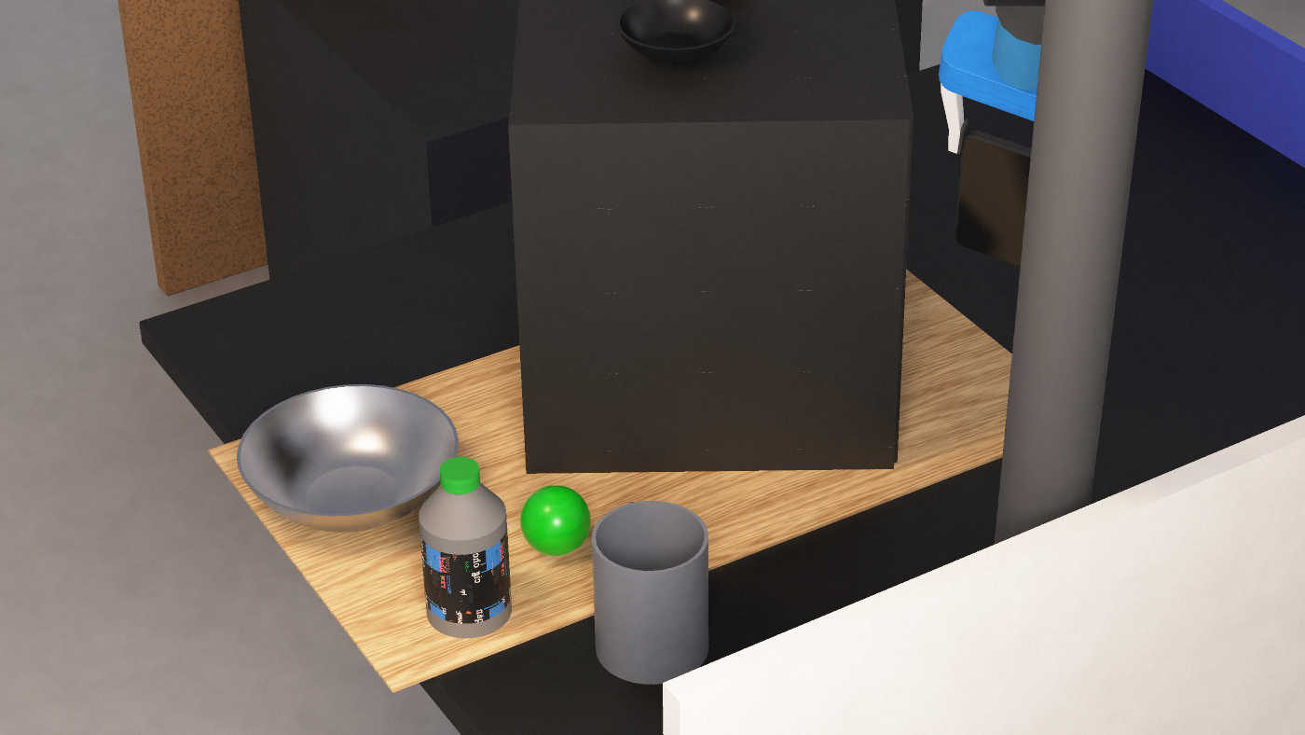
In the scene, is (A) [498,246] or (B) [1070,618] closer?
(B) [1070,618]

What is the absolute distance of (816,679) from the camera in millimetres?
1712

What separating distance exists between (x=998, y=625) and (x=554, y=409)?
1.869ft

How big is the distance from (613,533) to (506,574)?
93 mm

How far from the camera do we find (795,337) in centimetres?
220.4

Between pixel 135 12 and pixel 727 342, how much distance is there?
6.017 ft

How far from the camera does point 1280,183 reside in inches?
104.56

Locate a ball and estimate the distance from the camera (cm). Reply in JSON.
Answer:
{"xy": [555, 520], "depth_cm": 215.5}

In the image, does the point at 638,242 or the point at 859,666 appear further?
the point at 638,242

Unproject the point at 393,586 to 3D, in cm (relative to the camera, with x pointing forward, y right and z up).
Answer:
(216.3, -20.6, -17.4)

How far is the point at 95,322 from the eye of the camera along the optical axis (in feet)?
13.157

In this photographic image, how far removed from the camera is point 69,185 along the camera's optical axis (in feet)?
14.221

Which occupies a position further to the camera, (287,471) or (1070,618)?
(287,471)

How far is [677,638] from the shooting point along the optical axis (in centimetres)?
204.7

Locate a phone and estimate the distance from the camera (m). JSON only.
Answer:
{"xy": [993, 196], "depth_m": 2.111}

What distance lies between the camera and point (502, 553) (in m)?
2.086

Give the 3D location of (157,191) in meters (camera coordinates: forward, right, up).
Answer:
(3.960, -0.721, 0.256)

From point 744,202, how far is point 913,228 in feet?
1.638

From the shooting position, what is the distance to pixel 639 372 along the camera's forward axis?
2.224m
